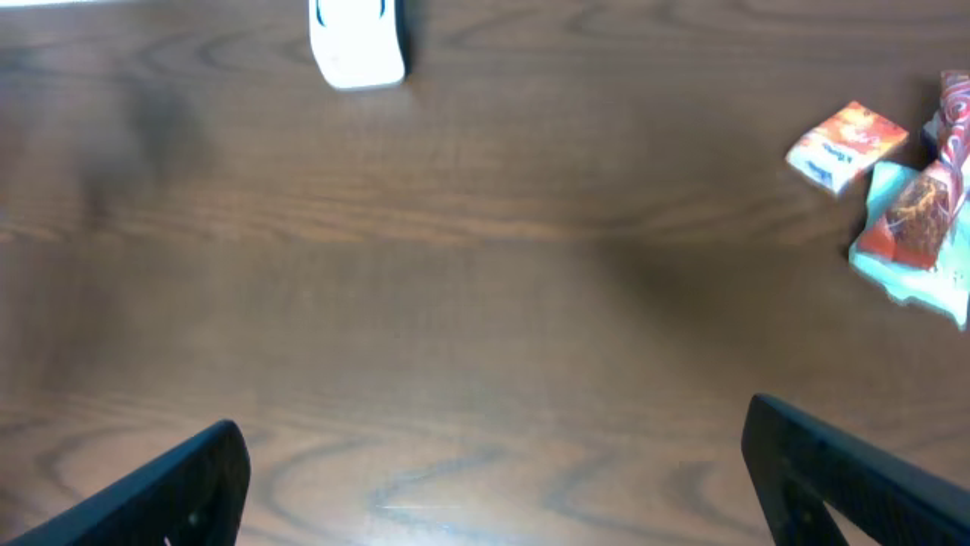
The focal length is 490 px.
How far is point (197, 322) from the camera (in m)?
0.46
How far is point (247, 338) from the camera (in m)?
0.45
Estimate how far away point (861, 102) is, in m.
0.46
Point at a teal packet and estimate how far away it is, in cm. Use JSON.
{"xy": [937, 287], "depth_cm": 36.0}
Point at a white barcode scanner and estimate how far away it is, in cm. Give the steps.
Pixel: (355, 40)
Opposite edges: (311, 45), (400, 45)
Size in pixels = 400 - 311 = 89 px
Physical size ≈ 9.0 cm
Depth = focal length · physical size / size in pixels = 490 · 9.0 / 89 = 49.6 cm
